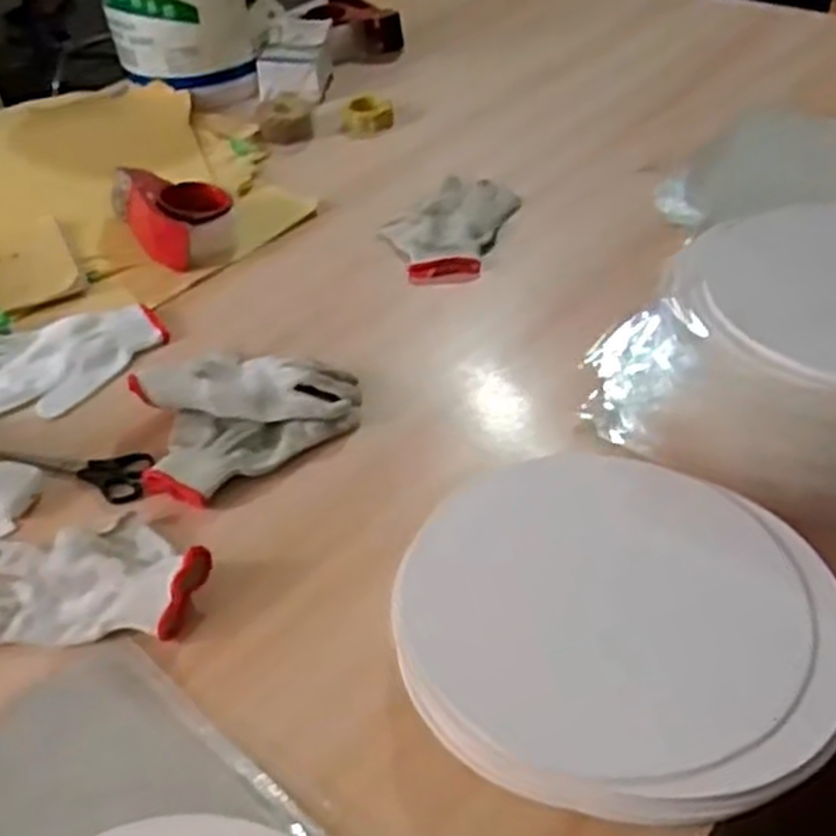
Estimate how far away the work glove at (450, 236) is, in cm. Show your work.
Edge pixels: (409, 278), (518, 194)
Real size: about 15.0 cm
Size in the image = sqrt((518 - 409)^2 + (278 - 194)^2) = 138 px
Focal length: about 950 px
Depth = focal length * real size / size in the image = 950 * 15.0 / 138 = 103.3 cm
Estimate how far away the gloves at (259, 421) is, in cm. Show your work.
Edge pixels: (143, 475), (359, 422)
Real size: about 18.7 cm
Size in the image = sqrt((359 - 143)^2 + (475 - 422)^2) = 222 px
Depth = focal length * real size / size in the image = 950 * 18.7 / 222 = 80.0 cm
